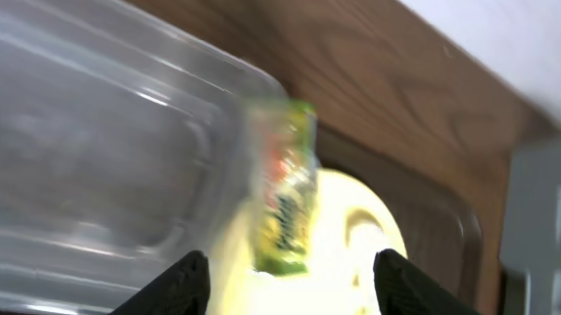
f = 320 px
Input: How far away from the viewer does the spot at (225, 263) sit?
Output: 24.4 cm.
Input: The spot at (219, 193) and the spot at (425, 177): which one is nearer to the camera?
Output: The spot at (219, 193).
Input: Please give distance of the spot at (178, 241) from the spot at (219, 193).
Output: 4.7 cm.
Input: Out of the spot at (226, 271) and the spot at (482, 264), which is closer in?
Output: The spot at (226, 271).
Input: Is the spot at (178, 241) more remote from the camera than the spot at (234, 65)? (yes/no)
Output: No.
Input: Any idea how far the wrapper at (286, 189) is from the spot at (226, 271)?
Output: 7.8 cm.
